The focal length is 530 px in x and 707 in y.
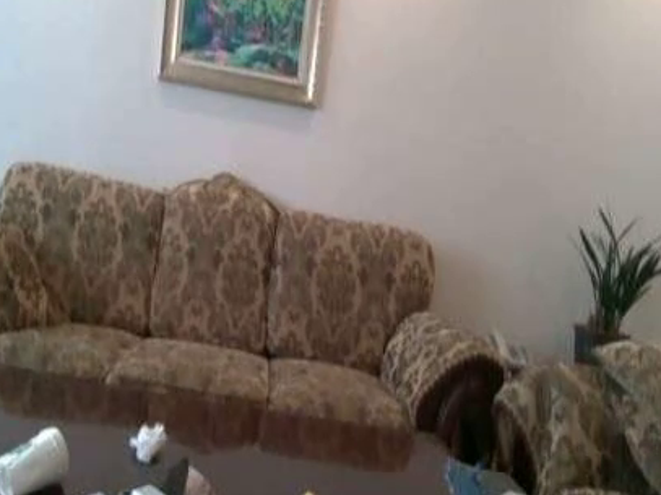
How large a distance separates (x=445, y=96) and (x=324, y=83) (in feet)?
2.171

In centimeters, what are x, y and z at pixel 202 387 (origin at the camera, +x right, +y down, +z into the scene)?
(-46.0, 37.3, 183.9)

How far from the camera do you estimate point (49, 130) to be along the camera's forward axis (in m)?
2.704

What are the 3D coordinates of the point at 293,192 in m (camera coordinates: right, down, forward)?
(-0.207, -0.222, 2.872)

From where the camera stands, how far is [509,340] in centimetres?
301.4

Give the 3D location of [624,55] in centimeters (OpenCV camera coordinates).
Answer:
(159.5, -77.8, 309.0)

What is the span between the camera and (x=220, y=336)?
244.9 centimetres

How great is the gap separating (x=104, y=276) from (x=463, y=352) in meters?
1.616

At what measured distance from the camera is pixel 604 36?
3075 mm

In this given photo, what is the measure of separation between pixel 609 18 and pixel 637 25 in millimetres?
158

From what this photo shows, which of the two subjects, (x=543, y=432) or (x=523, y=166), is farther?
(x=523, y=166)

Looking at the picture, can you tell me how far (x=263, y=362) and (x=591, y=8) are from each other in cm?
229.2

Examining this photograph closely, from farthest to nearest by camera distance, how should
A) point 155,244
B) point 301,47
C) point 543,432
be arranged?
point 301,47 → point 155,244 → point 543,432

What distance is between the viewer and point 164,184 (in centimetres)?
278.5

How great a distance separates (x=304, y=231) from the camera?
8.491 ft

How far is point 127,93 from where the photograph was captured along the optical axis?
2755 millimetres

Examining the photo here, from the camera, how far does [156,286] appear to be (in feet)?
8.060

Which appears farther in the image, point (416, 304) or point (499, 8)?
point (499, 8)

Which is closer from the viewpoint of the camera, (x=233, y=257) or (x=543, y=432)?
(x=543, y=432)

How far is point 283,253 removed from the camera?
256.3 cm

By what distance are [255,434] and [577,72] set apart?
253.9cm

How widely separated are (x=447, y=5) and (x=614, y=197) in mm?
1227

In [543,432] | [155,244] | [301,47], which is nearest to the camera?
[543,432]
